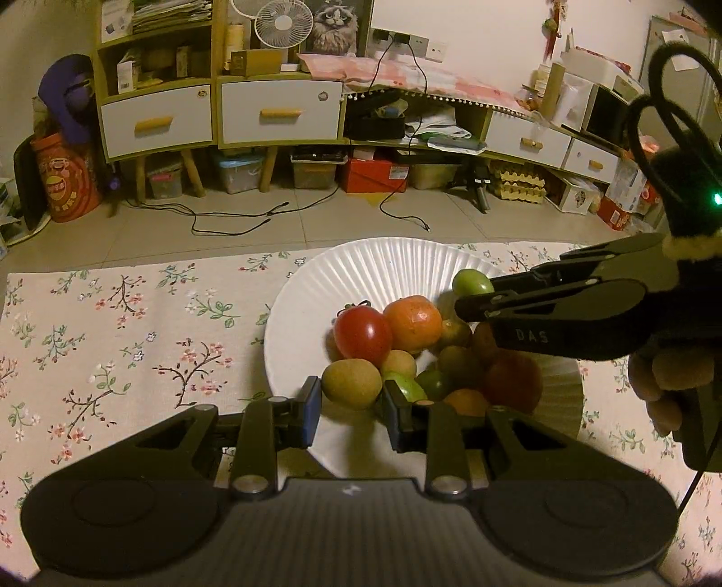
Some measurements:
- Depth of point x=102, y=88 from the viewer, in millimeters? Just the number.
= 635
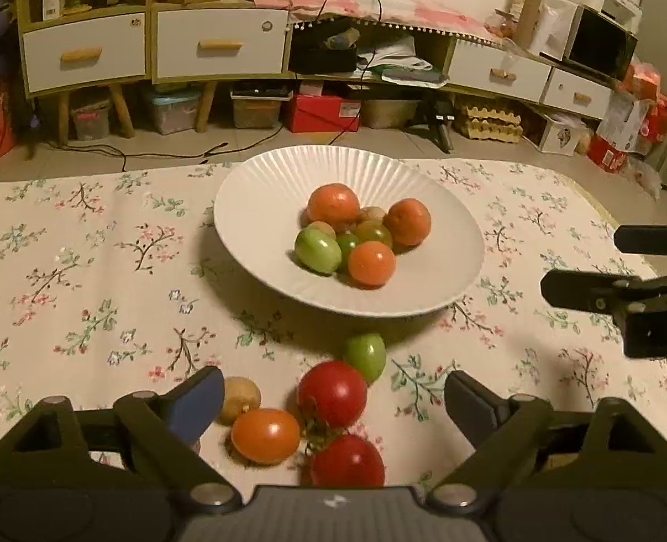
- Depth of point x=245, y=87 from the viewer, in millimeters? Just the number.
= 1122
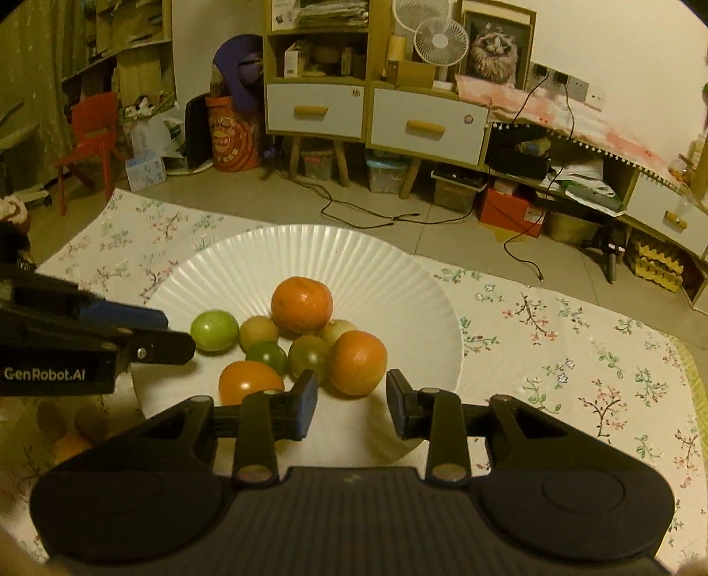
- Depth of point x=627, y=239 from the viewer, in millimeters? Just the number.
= 839
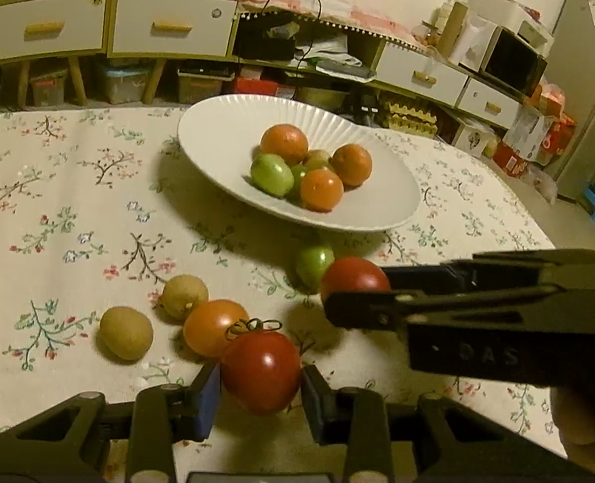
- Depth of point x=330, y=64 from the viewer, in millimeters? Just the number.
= 1187
